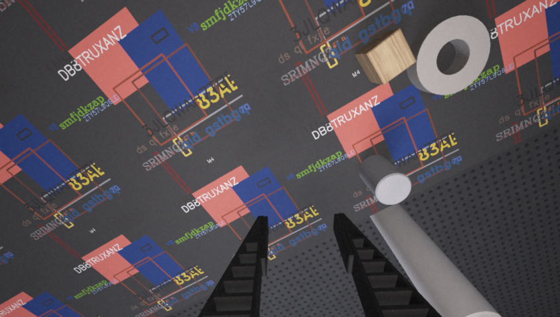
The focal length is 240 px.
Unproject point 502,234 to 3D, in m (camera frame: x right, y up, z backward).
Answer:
(1.073, -0.367, -1.161)

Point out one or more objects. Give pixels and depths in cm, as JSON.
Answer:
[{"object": "cylinder", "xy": [384, 179], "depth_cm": 24.3}, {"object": "block", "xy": [385, 57], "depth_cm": 21.6}]

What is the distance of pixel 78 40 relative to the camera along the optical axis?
229mm

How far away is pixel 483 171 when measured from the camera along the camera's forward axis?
1.021 meters

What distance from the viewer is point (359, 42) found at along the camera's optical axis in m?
0.241

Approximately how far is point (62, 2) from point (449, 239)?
4.839 feet

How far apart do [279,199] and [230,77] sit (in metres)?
0.156

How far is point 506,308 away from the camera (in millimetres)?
1375

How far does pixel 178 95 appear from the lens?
252 millimetres

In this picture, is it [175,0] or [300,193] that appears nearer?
[175,0]

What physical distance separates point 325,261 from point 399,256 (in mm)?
679

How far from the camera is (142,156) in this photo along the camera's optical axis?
27.6cm

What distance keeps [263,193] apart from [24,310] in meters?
0.406

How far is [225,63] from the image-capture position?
24.2cm

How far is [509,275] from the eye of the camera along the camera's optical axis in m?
1.272

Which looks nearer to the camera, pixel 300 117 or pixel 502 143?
pixel 300 117

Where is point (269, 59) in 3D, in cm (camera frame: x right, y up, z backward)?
(-1.0, 10.0, -24.3)
